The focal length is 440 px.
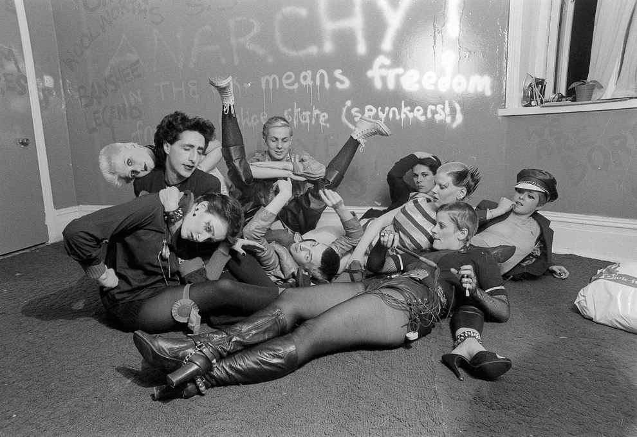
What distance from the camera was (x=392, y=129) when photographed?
3.51 m

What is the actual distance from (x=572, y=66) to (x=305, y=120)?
6.66 feet

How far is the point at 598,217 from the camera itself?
10.0ft

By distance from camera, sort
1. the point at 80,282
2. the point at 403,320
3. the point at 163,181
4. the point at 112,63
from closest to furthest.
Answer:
the point at 403,320, the point at 163,181, the point at 80,282, the point at 112,63

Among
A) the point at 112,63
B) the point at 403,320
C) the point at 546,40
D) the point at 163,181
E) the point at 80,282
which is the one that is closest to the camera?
the point at 403,320

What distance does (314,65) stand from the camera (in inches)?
138

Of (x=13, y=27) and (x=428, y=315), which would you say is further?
(x=13, y=27)

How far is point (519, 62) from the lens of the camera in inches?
126

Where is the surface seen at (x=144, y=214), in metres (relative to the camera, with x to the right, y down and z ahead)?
(-0.71, -0.02, 1.80)

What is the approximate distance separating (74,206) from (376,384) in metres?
3.62

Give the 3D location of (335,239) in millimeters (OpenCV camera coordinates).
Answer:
(100, 121, 2570)

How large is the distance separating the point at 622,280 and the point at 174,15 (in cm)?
365

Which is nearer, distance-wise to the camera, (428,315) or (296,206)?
(428,315)

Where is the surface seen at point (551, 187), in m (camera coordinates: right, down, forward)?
(1.33, -0.18, 2.50)

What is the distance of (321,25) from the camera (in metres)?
3.44

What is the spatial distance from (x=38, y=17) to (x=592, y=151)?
4.46 metres

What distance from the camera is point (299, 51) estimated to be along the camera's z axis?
11.5 feet

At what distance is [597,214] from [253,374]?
108 inches

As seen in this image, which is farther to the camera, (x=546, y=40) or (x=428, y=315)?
(x=546, y=40)

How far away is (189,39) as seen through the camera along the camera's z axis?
3.66 meters

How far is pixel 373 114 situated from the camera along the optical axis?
3.50 m

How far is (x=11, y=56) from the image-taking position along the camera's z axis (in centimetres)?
339

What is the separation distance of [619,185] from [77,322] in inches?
134
